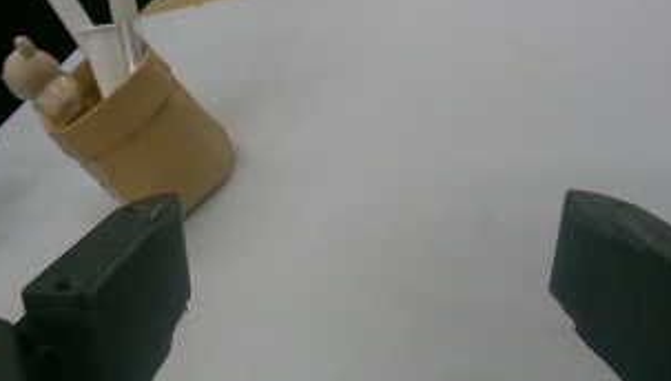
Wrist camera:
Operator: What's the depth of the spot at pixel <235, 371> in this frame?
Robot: 18.5 centimetres
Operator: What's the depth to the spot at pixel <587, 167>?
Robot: 17.9 centimetres
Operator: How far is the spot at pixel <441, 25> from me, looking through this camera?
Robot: 28.5 centimetres
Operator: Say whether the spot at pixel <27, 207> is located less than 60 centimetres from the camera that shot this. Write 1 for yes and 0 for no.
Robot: 1
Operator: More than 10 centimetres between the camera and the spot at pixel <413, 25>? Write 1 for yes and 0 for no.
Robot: 1
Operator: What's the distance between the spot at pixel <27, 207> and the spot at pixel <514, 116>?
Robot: 35.3 centimetres
